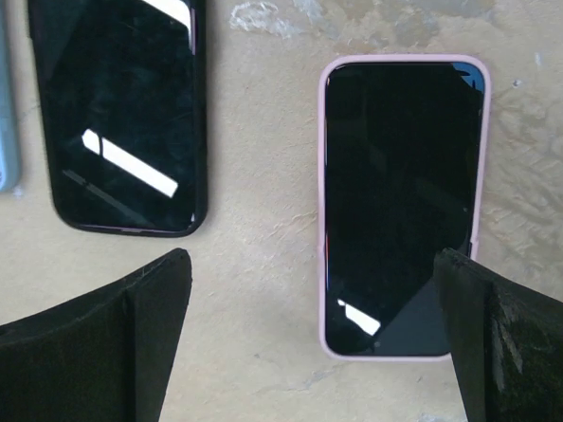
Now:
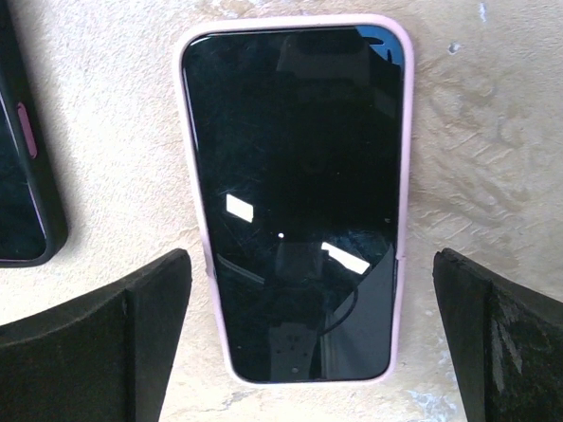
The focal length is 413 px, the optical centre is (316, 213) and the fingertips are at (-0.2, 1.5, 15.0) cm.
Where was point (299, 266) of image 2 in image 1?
[392, 246]
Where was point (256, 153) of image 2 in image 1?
[368, 154]
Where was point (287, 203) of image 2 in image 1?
[388, 193]
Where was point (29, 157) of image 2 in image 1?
[199, 148]
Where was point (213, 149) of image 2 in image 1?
[337, 149]
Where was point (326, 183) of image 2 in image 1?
[420, 178]
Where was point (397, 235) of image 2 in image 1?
[473, 222]
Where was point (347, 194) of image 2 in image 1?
[435, 187]
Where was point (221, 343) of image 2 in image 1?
[319, 314]
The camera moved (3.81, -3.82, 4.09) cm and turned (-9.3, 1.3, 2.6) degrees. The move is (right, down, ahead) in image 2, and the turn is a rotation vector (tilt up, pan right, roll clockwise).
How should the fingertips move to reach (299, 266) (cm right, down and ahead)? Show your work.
Match in image 1: (392, 246)
Lens distortion: small
Without the rotation = (392, 246) rotated by (9.3, -1.3, -2.6) degrees = (382, 176)
Disparity in y = 176 − 266 = -90 px
Pixels from centre = 176 − 213 = -37 px
Depth = (focal length × move down − pixels from centre × move ahead) ÷ disparity = (413 × (-3.82) − (-37) × 4.09) ÷ (-90) = (-1577.66 − (-151.33)) ÷ (-90) = -1426.33 ÷ (-90) = 15.8 cm
Right of the camera = (x − centre x) × depth ÷ focal length = (299 − 316) × 15.8 ÷ 413 = -0.7 cm
Down from the camera = (y − centre y) × depth ÷ focal length = (266 − 213) × 15.8 ÷ 413 = 2.0 cm
Offset = (right, down, depth) − fingertips = (-0.7, 2.0, 15.8) − (-0.2, 1.5, 15.0) = (-0.5, 0.5, 0.8) cm
Between the fingers? maybe
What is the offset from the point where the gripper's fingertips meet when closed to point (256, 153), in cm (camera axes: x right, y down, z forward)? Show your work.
Match in image 1: (368, 154)
Lens distortion: small
Without the rotation = (368, 154) rotated by (9.3, -1.3, -2.6) degrees = (356, 81)
Disparity in x = 356 − 256 = 100 px
Pixels from centre = 356 − 316 = 40 px
Depth = (focal length × move right − pixels from centre × move ahead) ÷ disparity = (413 × 3.81 − 40 × 4.09) ÷ 100 = (1573.53 − 163.6) ÷ 100 = 1409.93 ÷ 100 = 14.1 cm
Right of the camera = (x − centre x) × depth ÷ focal length = (256 − 316) × 14.1 ÷ 413 = -2.0 cm
Down from the camera = (y − centre y) × depth ÷ focal length = (153 − 213) × 14.1 ÷ 413 = -2.0 cm
Offset = (right, down, depth) − fingertips = (-2.0, -2.0, 14.1) − (-0.2, 1.5, 15.0) = (-1.8, -3.5, -0.9) cm
Between the fingers? no
